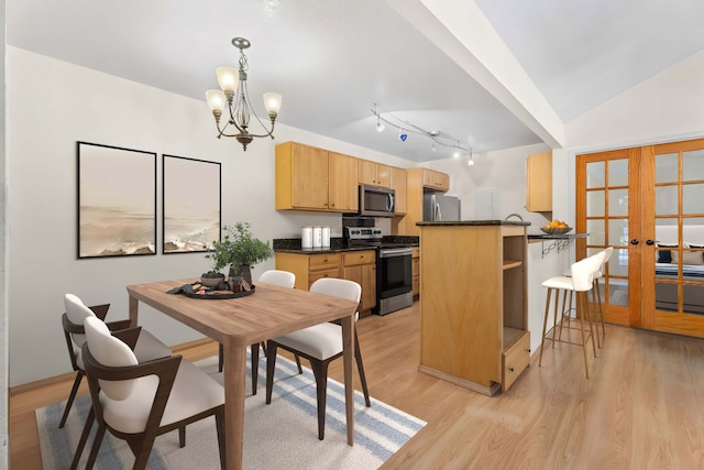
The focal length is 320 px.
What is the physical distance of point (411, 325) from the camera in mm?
3768

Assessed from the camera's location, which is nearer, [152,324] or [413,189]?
[152,324]

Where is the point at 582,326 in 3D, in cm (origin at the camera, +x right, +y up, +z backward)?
(181, -72, -254)

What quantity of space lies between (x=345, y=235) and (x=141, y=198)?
257 cm

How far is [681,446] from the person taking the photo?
5.54 feet

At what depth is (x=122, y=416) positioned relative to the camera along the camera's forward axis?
118 centimetres

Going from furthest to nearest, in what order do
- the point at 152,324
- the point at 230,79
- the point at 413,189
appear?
the point at 413,189 > the point at 152,324 > the point at 230,79

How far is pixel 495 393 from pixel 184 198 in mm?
3065

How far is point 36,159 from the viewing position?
233 centimetres

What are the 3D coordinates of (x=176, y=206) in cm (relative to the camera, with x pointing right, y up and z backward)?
(-164, 27, -303)

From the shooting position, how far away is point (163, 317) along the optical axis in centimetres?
296

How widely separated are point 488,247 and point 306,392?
1.62 meters

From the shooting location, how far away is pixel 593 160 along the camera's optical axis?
3857mm

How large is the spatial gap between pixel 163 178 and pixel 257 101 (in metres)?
1.16

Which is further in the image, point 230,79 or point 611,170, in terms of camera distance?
point 611,170

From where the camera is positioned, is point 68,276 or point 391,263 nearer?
point 68,276

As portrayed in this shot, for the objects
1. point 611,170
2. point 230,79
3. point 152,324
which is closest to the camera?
point 230,79

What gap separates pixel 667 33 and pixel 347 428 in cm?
395

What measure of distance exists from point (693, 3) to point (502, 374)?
3.03 metres

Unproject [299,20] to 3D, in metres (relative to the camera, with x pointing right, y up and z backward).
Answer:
(-0.32, 1.31, -1.98)

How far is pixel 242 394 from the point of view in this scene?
3.94ft

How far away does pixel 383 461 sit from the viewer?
5.26 ft

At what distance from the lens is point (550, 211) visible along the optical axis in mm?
4332
